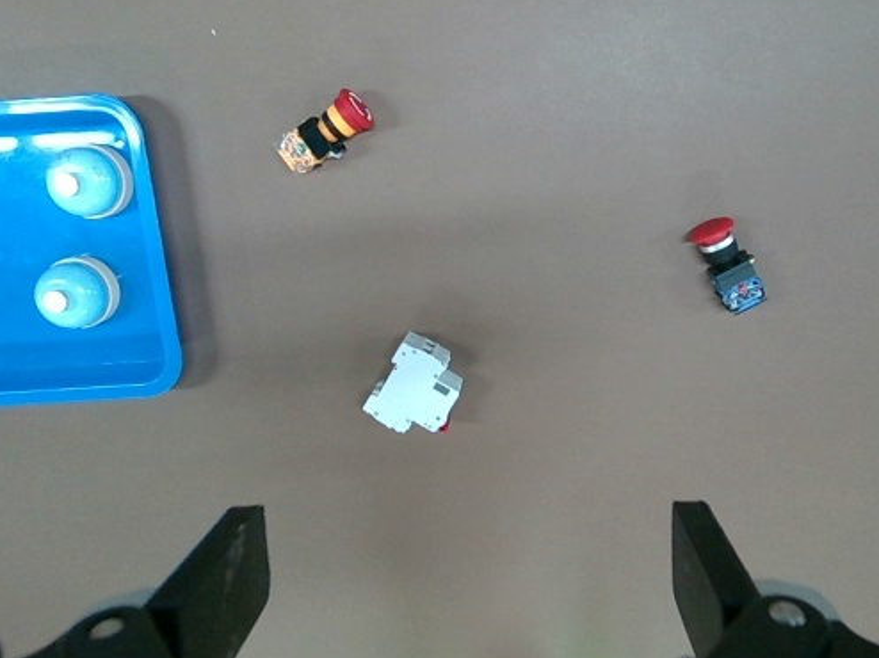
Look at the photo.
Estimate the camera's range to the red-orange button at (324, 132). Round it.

56 centimetres

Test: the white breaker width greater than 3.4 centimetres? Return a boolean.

true

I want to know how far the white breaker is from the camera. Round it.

60 centimetres

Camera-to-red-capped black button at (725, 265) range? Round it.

58 centimetres

